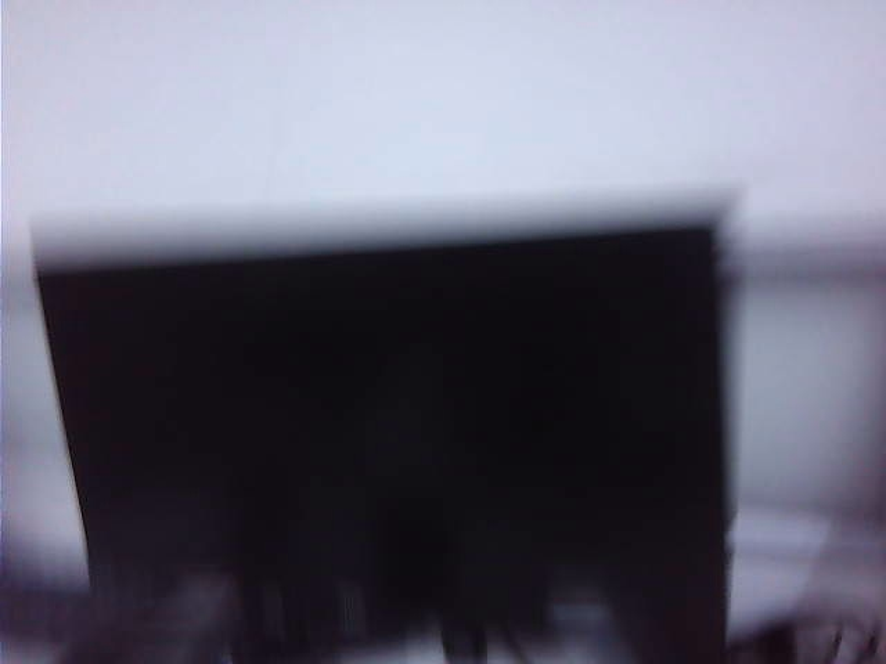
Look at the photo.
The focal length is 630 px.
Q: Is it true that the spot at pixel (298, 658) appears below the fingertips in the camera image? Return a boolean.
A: true
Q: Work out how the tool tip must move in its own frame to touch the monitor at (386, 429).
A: left 0.042 metres, down 0.210 metres and forward 0.279 metres
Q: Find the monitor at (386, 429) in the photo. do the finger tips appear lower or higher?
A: lower
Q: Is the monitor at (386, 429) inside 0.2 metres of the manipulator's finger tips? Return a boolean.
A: false
